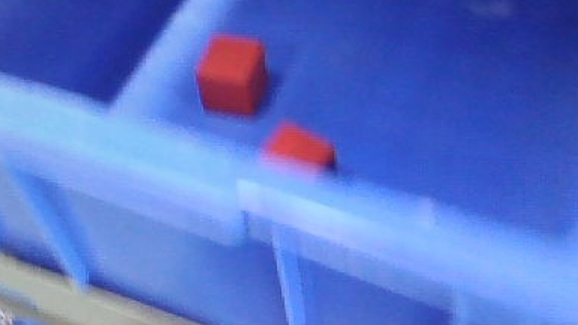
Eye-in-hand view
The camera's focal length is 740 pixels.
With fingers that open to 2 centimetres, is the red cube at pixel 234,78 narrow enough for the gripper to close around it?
nope
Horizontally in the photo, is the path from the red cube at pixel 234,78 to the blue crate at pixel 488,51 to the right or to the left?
right
